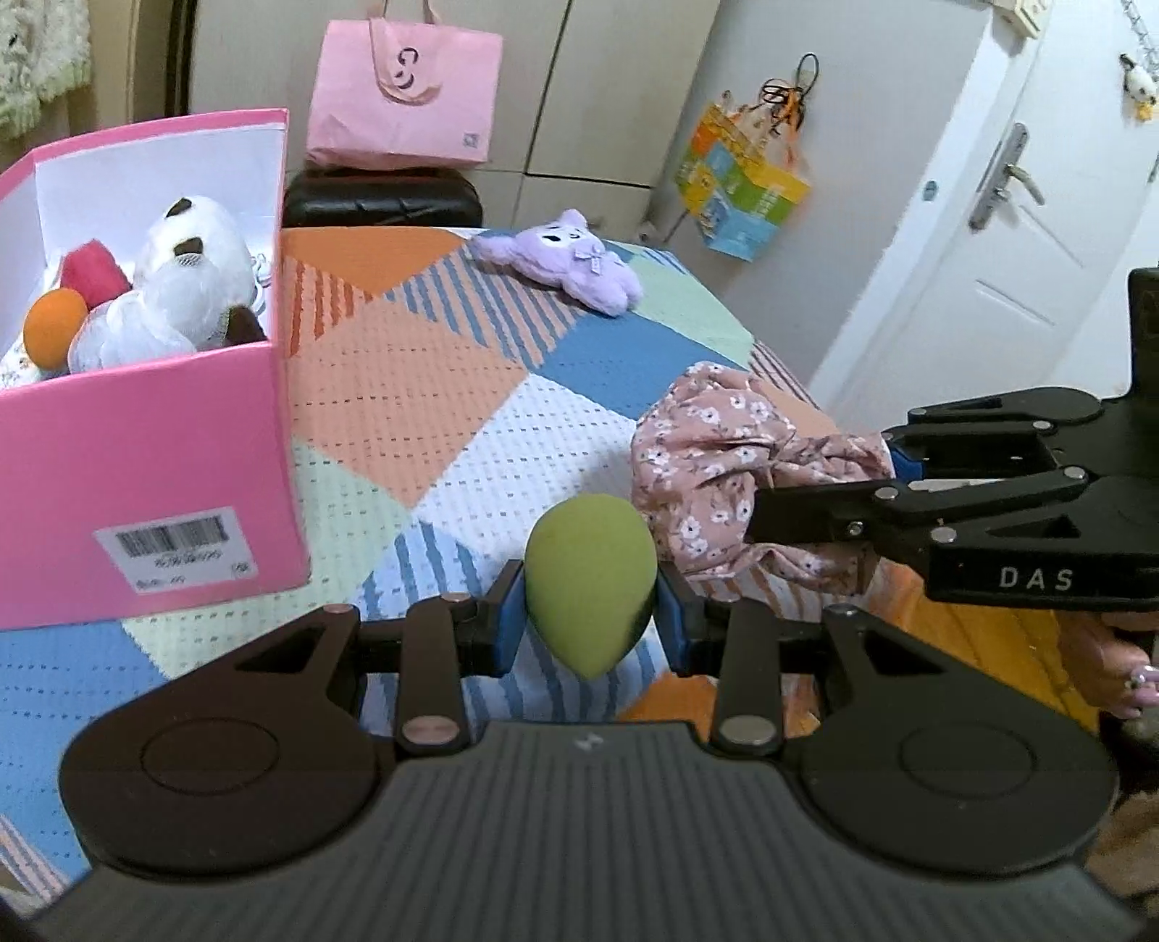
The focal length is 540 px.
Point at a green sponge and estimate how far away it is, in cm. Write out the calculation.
Location: (589, 580)
Edge pixels: (590, 494), (590, 678)
Size in pixels = 678 - 494 = 184 px
Real size: about 5.0 cm
Distance = focal length * real size / size in pixels = 540 * 5.0 / 184 = 14.7 cm
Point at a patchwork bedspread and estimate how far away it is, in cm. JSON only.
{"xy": [464, 376], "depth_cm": 29.3}
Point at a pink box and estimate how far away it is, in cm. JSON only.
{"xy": [145, 463], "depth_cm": 10.6}
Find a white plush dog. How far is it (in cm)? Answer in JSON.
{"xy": [222, 239], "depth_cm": 22.8}
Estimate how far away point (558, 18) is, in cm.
81.5
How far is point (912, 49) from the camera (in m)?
0.559
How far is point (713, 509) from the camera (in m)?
0.169
